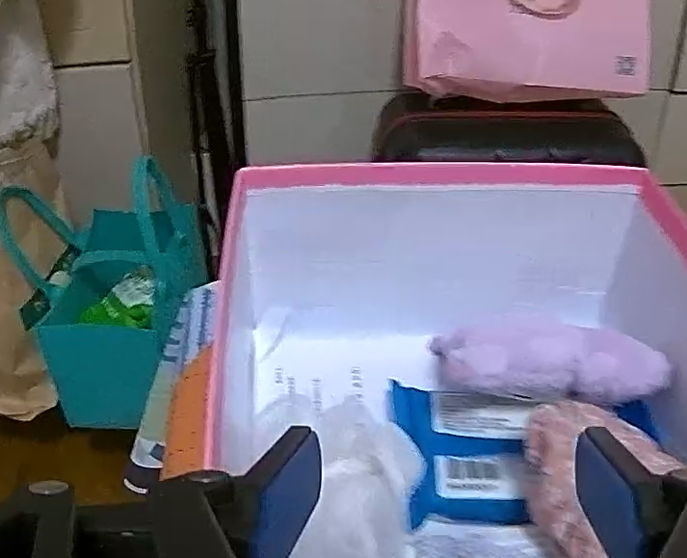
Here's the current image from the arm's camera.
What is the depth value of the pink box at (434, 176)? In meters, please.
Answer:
0.339 meters.
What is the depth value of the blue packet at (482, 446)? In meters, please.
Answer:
0.311 meters.
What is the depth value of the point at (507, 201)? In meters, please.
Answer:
0.346 meters.
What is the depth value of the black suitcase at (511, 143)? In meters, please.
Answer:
0.891 meters.
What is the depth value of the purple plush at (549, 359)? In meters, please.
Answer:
0.300 meters.
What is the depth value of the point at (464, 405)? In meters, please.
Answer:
0.334 meters.
